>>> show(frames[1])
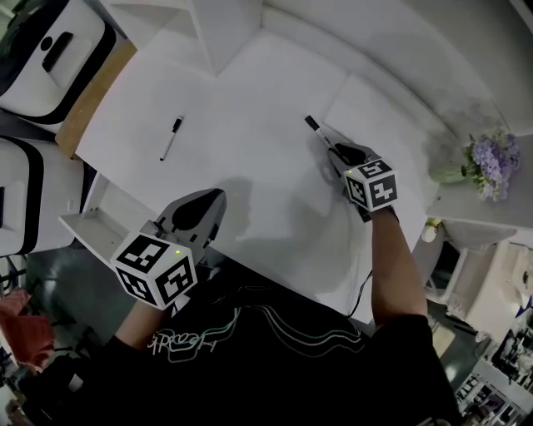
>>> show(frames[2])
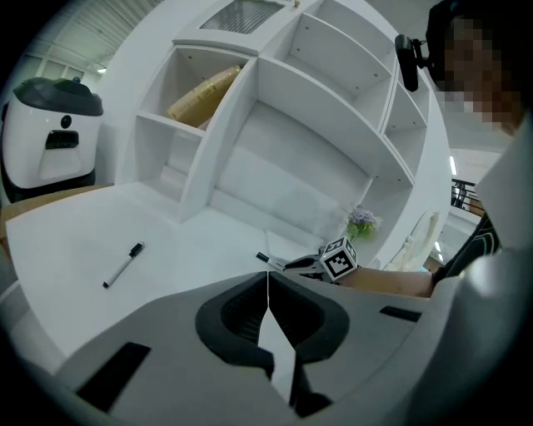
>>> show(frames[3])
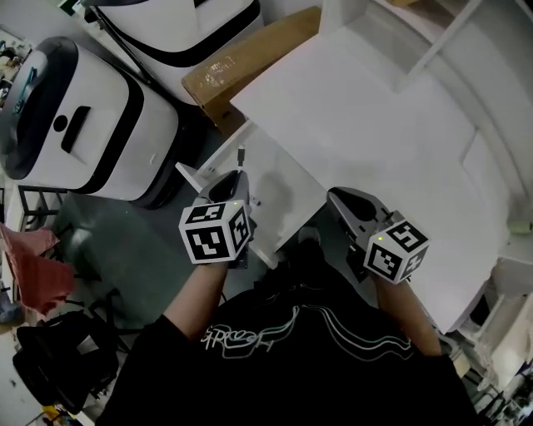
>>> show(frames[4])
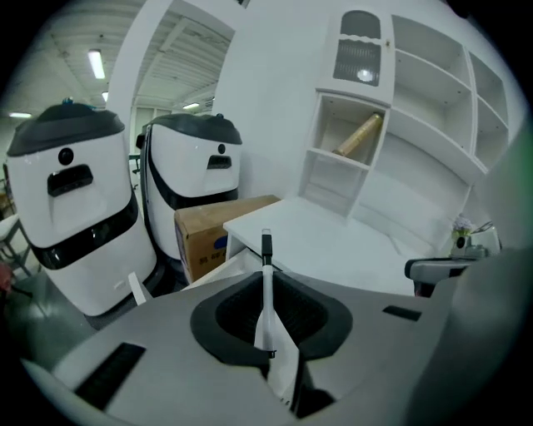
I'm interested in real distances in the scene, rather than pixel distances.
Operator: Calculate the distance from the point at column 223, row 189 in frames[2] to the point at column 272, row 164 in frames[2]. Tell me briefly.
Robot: Approximately 24.0 centimetres.
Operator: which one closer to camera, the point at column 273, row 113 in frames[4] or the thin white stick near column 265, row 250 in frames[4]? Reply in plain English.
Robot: The thin white stick near column 265, row 250 in frames[4], by the look of it.
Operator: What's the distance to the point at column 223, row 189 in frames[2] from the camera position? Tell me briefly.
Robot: Depth: 54.3 centimetres.
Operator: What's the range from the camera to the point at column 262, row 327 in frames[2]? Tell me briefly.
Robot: Around 18.6 centimetres.
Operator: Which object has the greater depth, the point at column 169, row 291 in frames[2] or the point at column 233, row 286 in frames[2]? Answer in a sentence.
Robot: The point at column 169, row 291 in frames[2] is farther.
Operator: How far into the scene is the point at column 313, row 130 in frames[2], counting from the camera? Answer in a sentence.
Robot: The depth is 49.0 centimetres.
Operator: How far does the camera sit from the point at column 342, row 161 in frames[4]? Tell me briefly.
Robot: 43.9 centimetres or so.
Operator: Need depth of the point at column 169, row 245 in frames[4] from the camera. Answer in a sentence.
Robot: That's 62.5 centimetres.
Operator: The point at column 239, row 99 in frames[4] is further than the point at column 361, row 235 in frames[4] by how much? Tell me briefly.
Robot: Something like 40.7 centimetres.
